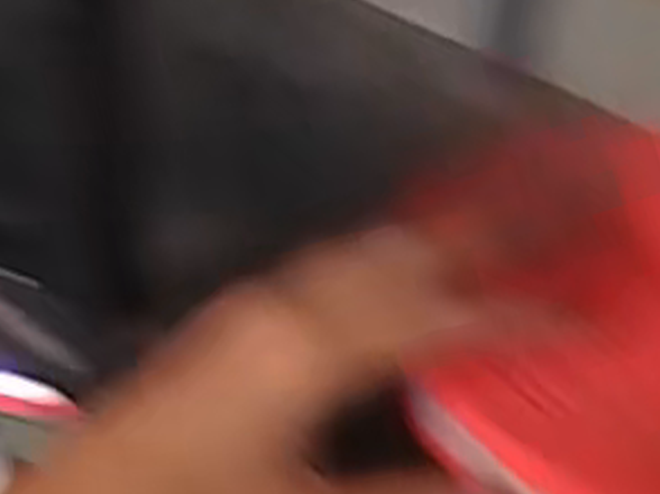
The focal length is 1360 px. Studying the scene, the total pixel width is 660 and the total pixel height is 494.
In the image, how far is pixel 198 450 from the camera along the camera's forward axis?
0.341 meters

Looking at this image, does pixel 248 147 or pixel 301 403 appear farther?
pixel 248 147

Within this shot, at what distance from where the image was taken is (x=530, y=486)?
1.158ft

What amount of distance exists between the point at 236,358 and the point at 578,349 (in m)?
0.095

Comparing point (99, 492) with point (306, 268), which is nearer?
point (99, 492)

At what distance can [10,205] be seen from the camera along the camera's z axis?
478mm

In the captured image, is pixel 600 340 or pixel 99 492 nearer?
pixel 99 492

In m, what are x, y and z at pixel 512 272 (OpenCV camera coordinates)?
(0.051, 0.007, 0.379)

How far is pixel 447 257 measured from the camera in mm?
381

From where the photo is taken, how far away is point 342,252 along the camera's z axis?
1.268ft

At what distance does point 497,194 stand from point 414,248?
5.8 cm

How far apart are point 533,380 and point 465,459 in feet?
0.097

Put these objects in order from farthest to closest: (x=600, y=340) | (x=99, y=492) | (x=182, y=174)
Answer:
(x=182, y=174) > (x=600, y=340) > (x=99, y=492)

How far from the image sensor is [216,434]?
1.122ft

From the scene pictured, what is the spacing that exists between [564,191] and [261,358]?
0.126 metres

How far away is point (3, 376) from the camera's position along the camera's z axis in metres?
0.520

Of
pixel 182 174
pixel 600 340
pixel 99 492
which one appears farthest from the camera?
pixel 182 174

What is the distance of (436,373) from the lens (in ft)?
1.178

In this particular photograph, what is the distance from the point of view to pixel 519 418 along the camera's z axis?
360 mm

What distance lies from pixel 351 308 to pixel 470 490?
2.25 inches

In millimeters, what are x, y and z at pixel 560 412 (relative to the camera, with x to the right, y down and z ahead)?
(62, 45, 362)

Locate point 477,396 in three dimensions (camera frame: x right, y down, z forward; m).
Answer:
(0.039, 0.040, 0.360)

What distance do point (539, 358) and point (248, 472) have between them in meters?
0.086
